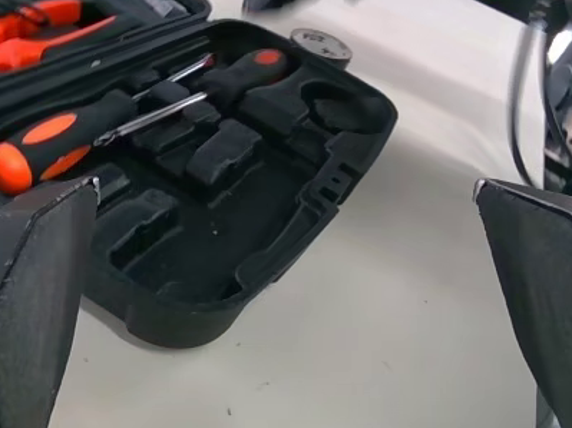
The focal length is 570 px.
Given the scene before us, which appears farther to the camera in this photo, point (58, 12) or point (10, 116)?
point (58, 12)

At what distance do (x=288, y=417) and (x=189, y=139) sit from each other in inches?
5.53

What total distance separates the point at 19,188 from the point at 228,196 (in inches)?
3.64

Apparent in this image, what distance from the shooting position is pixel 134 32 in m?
0.30

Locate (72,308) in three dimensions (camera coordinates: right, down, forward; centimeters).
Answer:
(-3.4, 1.5, 8.8)

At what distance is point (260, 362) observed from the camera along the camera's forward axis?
213 mm

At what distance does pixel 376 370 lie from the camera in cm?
23.1

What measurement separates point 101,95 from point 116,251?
0.336 feet

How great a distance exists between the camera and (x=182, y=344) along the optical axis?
0.662 ft

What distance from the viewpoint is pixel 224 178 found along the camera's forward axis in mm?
264

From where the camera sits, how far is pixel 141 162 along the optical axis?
0.26 meters

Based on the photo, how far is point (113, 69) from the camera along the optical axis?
0.28 m

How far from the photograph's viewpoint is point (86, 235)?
96mm

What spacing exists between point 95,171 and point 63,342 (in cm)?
16.6

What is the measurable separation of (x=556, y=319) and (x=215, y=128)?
0.750 feet

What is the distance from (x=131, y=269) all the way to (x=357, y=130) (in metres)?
0.17

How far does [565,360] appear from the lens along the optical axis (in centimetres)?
8.1

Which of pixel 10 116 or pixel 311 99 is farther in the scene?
pixel 311 99

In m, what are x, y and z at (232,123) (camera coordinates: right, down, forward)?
(-0.028, -0.047, 0.290)

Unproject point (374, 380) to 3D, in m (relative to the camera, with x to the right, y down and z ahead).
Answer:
(0.034, 0.064, 0.227)

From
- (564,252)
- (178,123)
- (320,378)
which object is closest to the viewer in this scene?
(564,252)

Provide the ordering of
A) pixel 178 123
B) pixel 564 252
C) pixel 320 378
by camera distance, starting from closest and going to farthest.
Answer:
pixel 564 252 → pixel 320 378 → pixel 178 123

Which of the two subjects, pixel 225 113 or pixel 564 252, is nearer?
pixel 564 252
